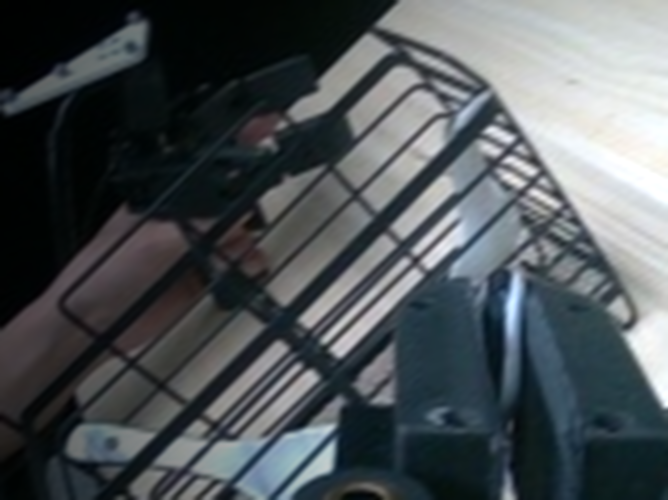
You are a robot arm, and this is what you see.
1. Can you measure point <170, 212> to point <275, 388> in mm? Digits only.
107
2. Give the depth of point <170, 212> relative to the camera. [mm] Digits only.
479
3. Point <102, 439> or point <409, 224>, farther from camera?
point <409, 224>
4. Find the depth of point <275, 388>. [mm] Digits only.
485
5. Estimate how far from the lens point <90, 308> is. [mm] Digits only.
501
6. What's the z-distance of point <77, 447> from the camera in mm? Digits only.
364
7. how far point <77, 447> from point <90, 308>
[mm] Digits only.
147
